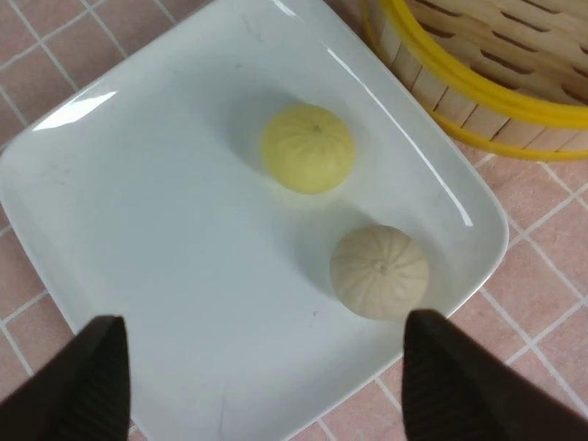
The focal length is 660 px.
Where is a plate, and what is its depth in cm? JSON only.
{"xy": [169, 239], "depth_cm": 40.8}
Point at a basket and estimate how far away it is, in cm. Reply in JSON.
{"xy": [530, 41], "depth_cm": 40.1}
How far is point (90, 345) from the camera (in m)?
0.101
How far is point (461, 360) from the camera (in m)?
0.095
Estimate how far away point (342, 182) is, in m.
0.409
